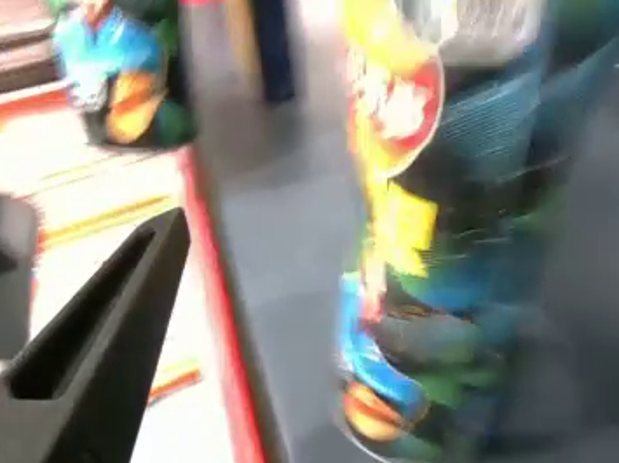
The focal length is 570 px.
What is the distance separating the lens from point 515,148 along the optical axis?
0.430 feet

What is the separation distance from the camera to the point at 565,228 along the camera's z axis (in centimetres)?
33.6

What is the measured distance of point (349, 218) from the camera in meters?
0.352

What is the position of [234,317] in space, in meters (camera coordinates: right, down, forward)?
(-0.038, 0.045, 0.304)

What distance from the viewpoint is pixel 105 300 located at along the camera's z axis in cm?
9.8

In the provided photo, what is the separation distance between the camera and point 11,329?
0.442m

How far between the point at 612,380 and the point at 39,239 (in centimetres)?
47.4

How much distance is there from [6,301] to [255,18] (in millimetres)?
287

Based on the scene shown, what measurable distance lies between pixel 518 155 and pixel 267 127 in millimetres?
318

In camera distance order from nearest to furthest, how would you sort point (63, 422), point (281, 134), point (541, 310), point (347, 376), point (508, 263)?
point (63, 422)
point (508, 263)
point (347, 376)
point (541, 310)
point (281, 134)

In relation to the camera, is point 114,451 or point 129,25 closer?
point 114,451

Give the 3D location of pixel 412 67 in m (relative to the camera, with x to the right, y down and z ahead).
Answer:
(0.023, -0.036, 0.125)

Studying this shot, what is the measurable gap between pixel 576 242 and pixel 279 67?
9.57 inches

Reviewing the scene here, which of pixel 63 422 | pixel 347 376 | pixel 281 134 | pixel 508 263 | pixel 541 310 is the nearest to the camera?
pixel 63 422

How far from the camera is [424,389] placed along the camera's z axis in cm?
19.3

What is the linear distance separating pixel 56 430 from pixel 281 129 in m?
0.372

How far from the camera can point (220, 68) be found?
1.658 feet

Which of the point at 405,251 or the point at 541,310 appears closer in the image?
the point at 405,251

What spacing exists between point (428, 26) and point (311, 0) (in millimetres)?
520

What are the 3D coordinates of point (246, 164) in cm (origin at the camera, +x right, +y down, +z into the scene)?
(-4.2, -4.6, 40.1)

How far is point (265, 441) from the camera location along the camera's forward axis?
0.840ft

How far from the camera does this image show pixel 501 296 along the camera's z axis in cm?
16.6

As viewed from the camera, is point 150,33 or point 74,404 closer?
point 74,404
